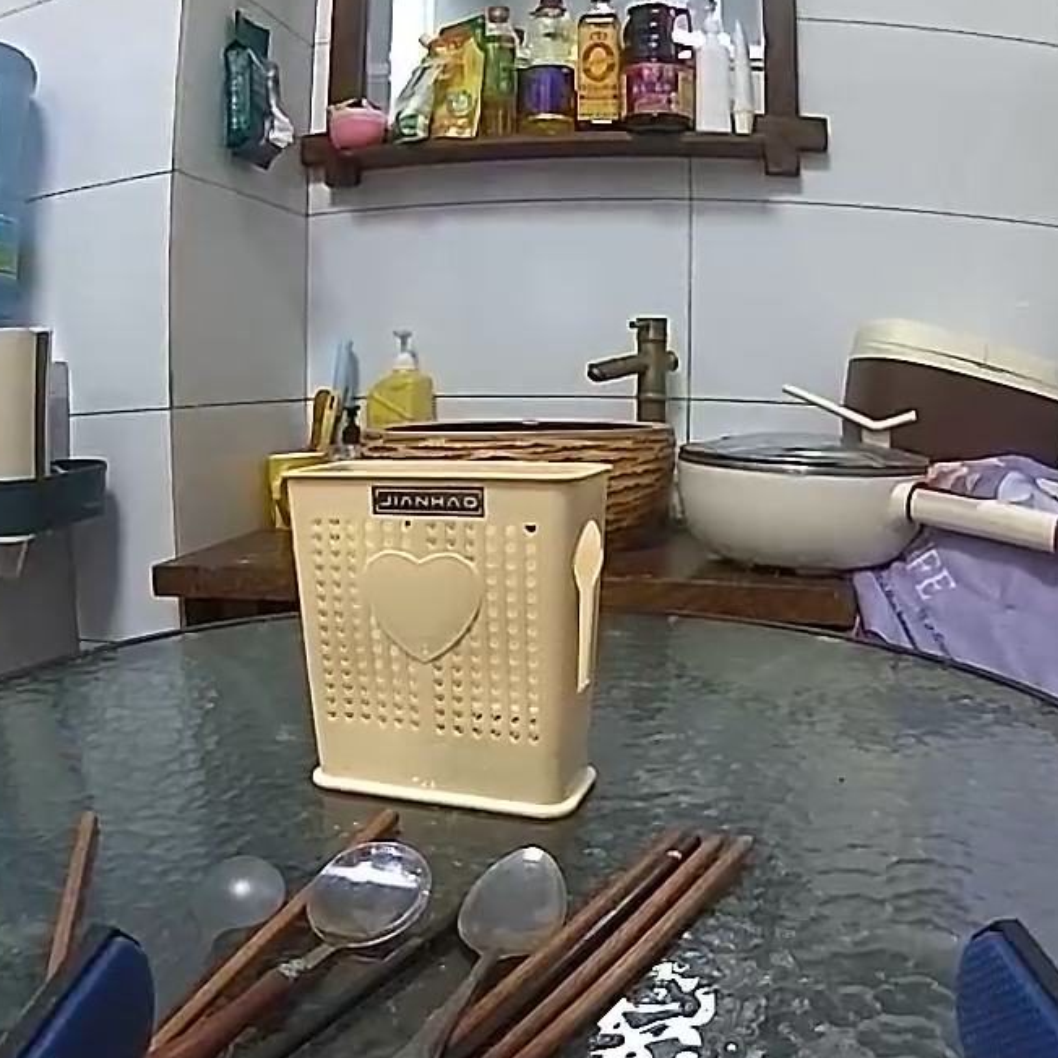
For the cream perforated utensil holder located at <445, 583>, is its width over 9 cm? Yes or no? Yes
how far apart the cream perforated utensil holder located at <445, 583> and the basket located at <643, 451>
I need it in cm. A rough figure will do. 72 cm
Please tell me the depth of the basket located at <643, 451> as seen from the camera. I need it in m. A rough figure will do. 1.12 m
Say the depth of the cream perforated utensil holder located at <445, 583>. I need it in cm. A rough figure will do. 44 cm
